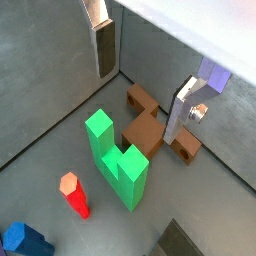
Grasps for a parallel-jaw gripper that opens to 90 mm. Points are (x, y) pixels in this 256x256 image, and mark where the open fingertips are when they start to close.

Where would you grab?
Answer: [[104, 189], [136, 142]]

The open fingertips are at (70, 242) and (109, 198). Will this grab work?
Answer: No

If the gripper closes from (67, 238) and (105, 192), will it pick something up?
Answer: No

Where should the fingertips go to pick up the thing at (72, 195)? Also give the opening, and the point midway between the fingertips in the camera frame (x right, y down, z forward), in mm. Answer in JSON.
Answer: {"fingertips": [[60, 209], [88, 181]], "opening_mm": 44, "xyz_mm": [-68, 68, 213]}

